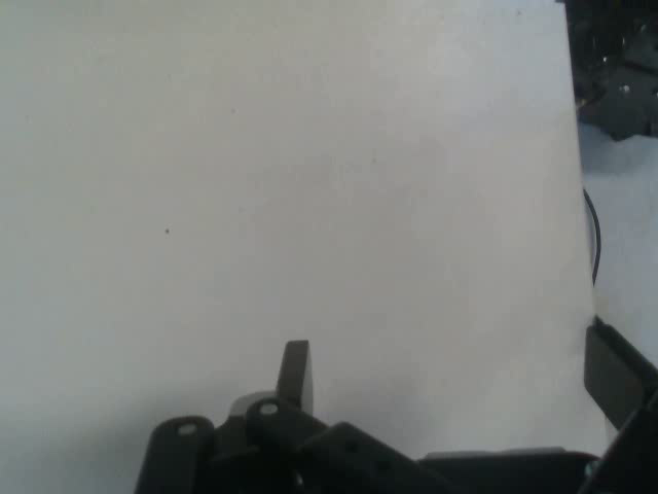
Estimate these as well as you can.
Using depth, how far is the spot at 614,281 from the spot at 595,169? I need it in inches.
Roughly 4.5 in in a straight line.
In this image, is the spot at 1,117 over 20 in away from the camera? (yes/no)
no
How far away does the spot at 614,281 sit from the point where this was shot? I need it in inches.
Roughly 24.7 in.
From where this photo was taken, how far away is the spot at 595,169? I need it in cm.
It's roughly 62.7 cm from the lens.
